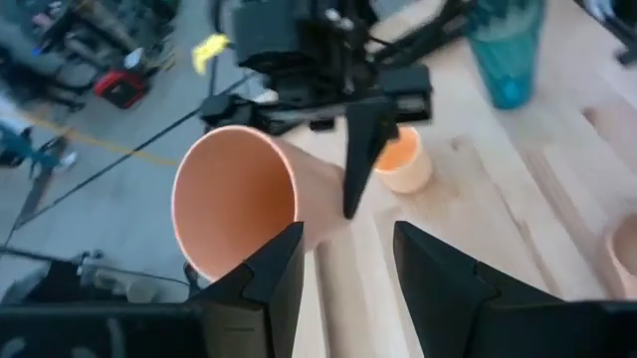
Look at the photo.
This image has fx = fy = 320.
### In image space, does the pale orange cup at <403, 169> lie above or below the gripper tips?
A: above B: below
A

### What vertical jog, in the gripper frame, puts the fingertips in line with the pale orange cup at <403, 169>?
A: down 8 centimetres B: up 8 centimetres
A

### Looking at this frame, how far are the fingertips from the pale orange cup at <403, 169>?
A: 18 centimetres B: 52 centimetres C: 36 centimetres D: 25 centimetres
C

